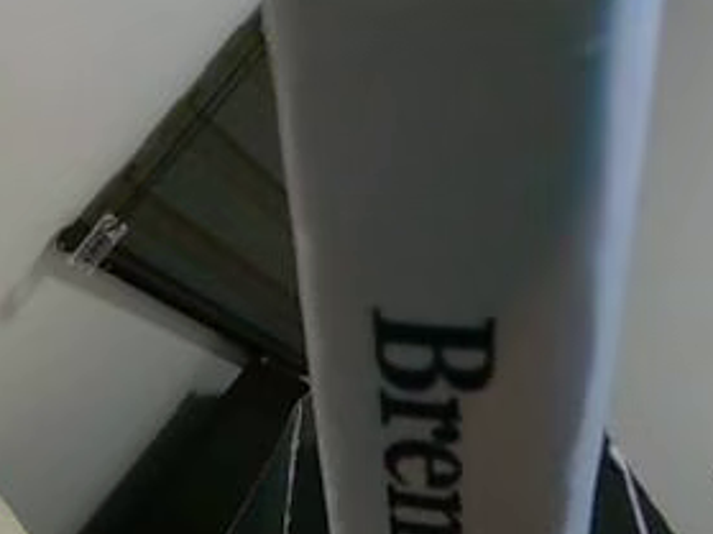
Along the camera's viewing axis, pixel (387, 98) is 4.5 cm out.
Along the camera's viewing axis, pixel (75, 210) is 115.7 cm out.
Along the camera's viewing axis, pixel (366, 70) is 4.4 cm out.
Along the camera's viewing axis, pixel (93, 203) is 117.4 cm out.
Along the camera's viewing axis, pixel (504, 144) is 4.5 cm out.
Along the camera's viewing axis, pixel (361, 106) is 4.5 cm out.
